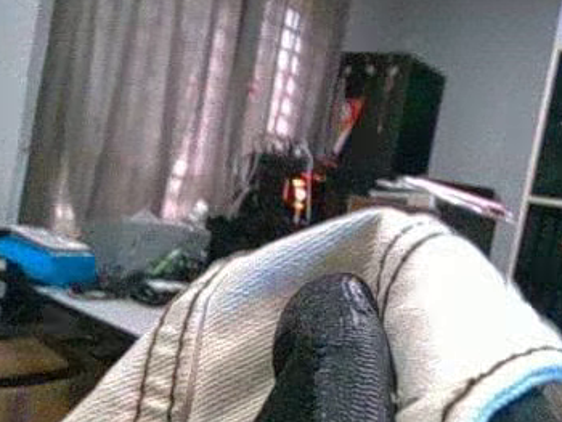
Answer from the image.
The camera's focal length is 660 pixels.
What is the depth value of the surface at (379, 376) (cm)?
Depth: 7.0 cm.
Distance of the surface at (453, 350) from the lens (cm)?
Roughly 7.0 cm from the viewpoint.
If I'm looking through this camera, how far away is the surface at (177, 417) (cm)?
Maybe 10.0 cm.
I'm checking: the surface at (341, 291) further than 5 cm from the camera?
Yes.
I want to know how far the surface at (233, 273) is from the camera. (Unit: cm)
Depth: 11.4 cm.
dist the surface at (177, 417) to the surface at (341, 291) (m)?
roughly 0.034 m
